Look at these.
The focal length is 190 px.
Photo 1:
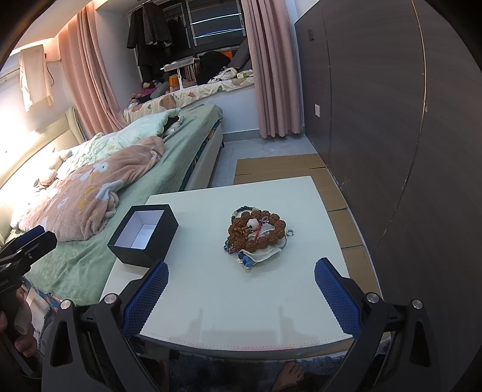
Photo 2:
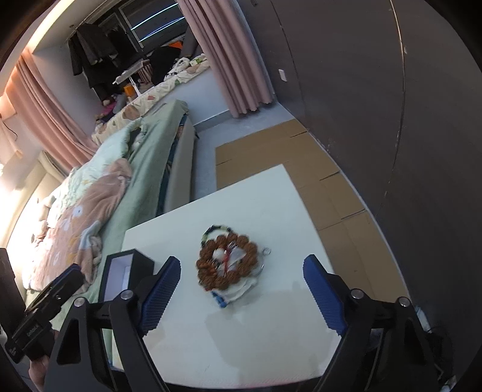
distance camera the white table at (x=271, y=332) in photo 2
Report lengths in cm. 19.7 centimetres
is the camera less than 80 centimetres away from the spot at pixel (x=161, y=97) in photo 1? No
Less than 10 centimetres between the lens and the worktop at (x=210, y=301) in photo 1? No
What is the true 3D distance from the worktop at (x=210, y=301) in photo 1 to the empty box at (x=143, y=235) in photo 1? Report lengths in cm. 22.6 centimetres
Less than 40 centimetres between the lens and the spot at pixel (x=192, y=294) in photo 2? Yes
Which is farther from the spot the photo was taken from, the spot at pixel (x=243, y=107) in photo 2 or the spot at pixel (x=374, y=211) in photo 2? The spot at pixel (x=243, y=107) in photo 2
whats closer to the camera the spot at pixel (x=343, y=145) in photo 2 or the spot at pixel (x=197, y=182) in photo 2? The spot at pixel (x=343, y=145) in photo 2
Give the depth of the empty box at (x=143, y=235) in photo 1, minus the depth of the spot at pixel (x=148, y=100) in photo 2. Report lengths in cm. -102.0 centimetres
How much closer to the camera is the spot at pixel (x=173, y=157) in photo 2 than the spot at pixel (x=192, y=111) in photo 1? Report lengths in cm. 42.7 centimetres
